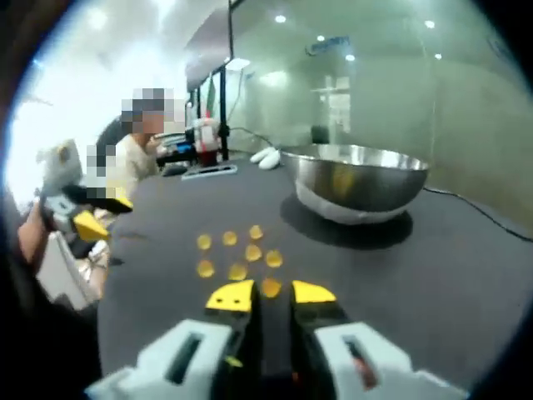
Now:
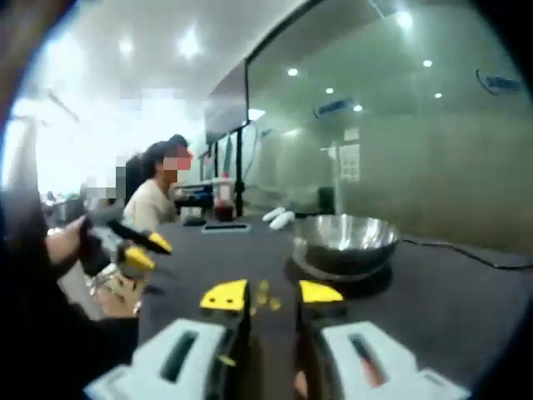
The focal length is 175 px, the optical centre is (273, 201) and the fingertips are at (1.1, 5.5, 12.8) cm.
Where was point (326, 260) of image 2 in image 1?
[344, 189]
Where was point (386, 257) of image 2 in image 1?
[413, 194]
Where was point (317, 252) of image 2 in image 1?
[331, 178]
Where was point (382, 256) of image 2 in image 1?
[410, 189]
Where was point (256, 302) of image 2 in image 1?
[247, 260]
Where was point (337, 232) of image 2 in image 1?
[349, 160]
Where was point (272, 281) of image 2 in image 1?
[267, 228]
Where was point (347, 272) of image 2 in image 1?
[369, 208]
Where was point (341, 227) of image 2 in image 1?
[352, 156]
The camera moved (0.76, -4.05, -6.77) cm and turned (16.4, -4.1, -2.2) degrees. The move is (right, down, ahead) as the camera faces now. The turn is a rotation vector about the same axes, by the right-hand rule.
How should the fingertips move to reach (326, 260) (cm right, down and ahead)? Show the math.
In image 1: (344, 189)
Lens distortion: small
With the camera's turn undone = (344, 189) rotated by (-16.4, 4.1, 2.2) degrees = (361, 243)
Parallax in x = 361 - 326 = 35 px
Pixels from centre = 361 - 273 = 88 px
Depth = (focal length * move right - pixels from centre * move ahead) / parallax = (175 * 0.76 - 88 * (-6.77)) / 35 = (133 - (-595.76)) / 35 = 728.76 / 35 = 20.8 cm
Right of the camera ≈ 6.8 cm
Down from the camera ≈ 7.6 cm
Offset = (right, down, depth) - fingertips = (6.8, 7.6, 20.8) - (1.1, 5.5, 12.8) = (5.7, 2.1, 8.0) cm
Is that point where the fingertips would close? no
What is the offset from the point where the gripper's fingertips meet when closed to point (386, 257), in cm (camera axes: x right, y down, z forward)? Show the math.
In image 1: (413, 194)
Lens distortion: too large to triangulate
Estimated depth ≈ 19.6 cm
Right of the camera ≈ 15.6 cm
Down from the camera ≈ 7.7 cm
Offset = (right, down, depth) - fingertips = (15.6, 7.7, 19.6) - (1.1, 5.5, 12.8) = (14.5, 2.2, 6.8) cm
Is that point where the fingertips would close? no
